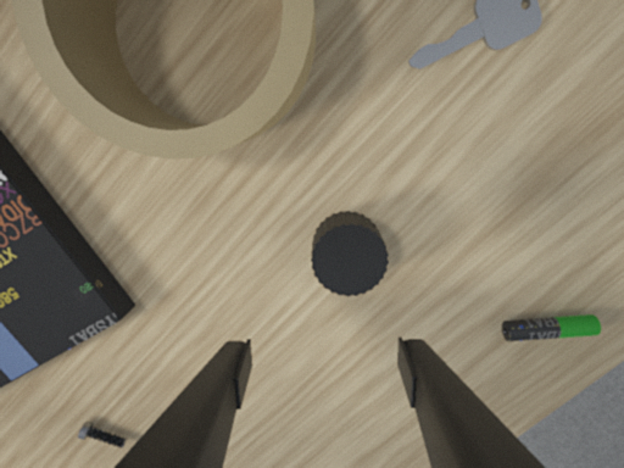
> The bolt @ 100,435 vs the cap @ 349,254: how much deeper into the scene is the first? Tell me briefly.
Around 2.1 inches deeper.
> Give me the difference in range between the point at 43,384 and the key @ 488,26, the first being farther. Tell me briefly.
2.4 inches more distance.
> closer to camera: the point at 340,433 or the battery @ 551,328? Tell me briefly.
The battery @ 551,328 is closer.
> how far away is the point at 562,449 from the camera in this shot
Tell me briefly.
Maybe 45.0 inches.
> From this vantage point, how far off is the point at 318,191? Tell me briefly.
Looks like 7.5 inches.
